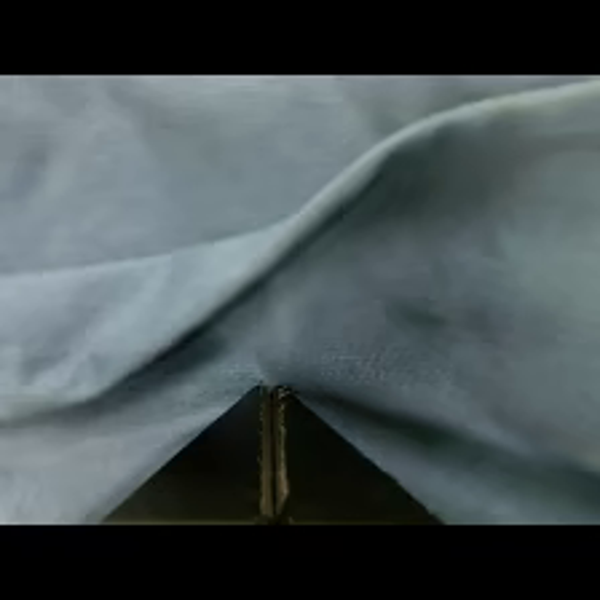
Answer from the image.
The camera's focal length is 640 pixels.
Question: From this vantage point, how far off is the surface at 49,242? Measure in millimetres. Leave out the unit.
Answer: 175

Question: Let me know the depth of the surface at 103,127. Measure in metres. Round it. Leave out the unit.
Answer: 0.18

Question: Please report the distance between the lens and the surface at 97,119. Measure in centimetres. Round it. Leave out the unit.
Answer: 18

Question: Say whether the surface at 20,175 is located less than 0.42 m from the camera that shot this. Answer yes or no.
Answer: Yes.

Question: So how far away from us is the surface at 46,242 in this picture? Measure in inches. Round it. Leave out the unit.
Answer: 7

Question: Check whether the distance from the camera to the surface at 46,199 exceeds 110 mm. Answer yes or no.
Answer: Yes.

